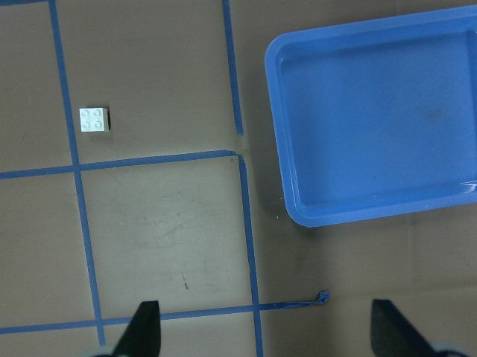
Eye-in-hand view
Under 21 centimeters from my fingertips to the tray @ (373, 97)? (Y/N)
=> N
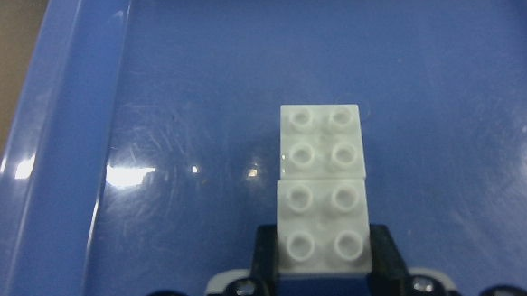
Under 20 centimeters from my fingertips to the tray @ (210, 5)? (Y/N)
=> Y
